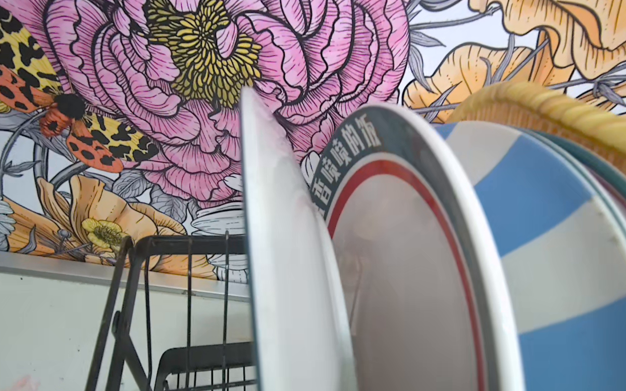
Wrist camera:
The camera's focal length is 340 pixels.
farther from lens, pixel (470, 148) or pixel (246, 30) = pixel (246, 30)
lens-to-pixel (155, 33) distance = 318mm
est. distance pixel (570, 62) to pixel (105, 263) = 608mm
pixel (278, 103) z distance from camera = 347mm
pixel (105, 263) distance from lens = 511mm
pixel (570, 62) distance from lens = 305mm
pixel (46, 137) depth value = 388mm
